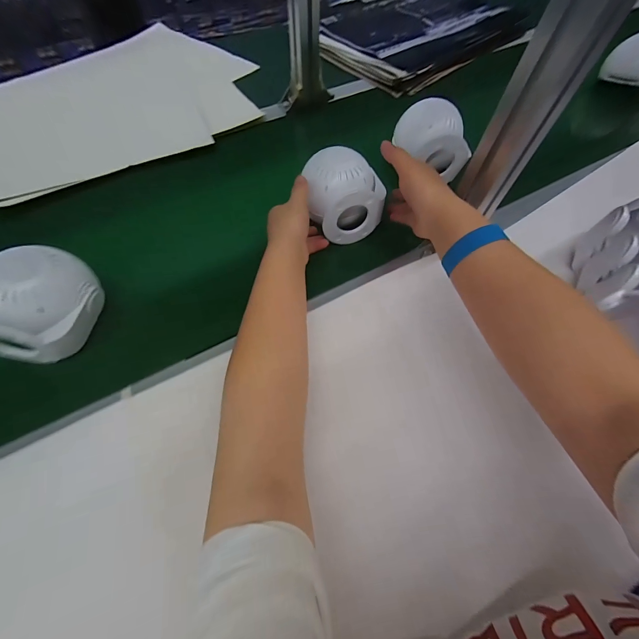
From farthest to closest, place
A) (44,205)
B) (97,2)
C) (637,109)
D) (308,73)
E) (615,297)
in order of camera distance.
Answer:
(97,2) → (637,109) → (308,73) → (44,205) → (615,297)

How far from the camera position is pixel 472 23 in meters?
0.763

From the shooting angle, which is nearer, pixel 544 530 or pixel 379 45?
pixel 544 530

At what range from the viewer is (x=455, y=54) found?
2.258 ft

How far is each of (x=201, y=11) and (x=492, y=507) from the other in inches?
90.12

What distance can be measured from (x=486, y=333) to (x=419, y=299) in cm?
9.8

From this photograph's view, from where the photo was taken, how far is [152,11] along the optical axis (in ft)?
4.565

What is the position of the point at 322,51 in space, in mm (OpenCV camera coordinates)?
(8, -630, 694)

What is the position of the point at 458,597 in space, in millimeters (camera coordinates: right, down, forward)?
(119, 238, 254)

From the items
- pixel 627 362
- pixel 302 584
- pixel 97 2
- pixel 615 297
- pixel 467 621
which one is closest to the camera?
pixel 302 584

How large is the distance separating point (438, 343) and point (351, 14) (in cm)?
95.2

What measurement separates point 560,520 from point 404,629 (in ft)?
0.517

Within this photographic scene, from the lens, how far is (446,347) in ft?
1.162

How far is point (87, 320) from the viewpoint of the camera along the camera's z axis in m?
0.352

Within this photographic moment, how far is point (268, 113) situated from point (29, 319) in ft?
1.754

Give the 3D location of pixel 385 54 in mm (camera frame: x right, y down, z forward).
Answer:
(153, -615, 685)

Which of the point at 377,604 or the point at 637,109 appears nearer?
the point at 377,604

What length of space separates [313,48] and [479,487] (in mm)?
708

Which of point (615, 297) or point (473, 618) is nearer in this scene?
point (473, 618)

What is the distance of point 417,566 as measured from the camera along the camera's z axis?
27.3cm

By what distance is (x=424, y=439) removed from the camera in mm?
329

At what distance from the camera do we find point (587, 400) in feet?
0.718

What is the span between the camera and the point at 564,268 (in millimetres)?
419
